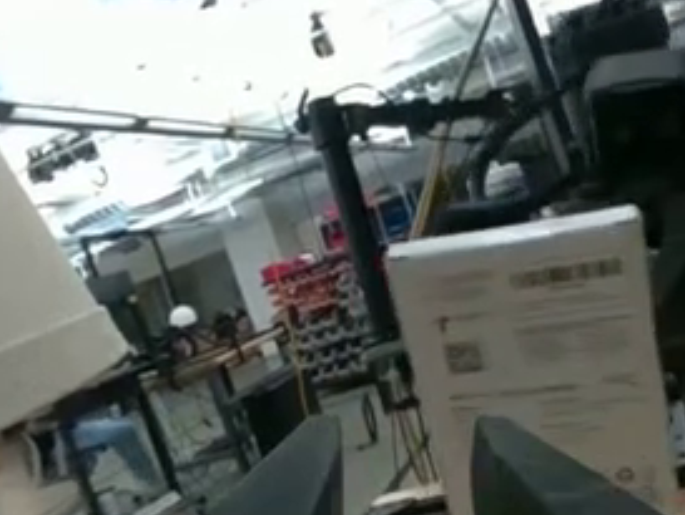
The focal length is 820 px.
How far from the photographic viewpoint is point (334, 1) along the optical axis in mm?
4697

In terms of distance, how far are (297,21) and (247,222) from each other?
3.877 ft

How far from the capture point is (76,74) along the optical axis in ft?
14.565

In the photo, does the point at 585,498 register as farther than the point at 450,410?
No

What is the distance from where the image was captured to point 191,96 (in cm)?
496.2

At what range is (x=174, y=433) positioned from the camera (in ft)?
13.099

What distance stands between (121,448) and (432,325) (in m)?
3.892

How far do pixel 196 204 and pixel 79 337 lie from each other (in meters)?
4.782

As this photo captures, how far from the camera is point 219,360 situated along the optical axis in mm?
3898

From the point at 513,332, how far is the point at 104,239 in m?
4.628

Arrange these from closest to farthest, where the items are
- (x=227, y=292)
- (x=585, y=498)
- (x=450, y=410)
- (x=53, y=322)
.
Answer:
(x=585, y=498)
(x=53, y=322)
(x=450, y=410)
(x=227, y=292)

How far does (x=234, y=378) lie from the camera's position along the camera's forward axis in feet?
13.475

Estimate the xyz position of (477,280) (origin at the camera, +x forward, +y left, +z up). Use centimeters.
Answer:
(26.9, -4.5, -0.8)

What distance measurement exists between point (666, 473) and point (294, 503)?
0.227 metres

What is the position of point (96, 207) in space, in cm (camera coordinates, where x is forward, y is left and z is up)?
(494.0, 149.1, 29.9)

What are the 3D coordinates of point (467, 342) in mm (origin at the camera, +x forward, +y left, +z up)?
(275, -42, -29)

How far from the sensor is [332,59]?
4.826 m

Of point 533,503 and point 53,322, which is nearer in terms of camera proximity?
point 533,503

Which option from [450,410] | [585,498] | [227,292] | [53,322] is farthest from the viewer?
[227,292]

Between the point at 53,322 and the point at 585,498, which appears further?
the point at 53,322

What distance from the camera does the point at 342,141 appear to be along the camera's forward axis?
1189 mm

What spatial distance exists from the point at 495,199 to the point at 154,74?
4.574 metres

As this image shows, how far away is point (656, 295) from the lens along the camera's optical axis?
0.282m
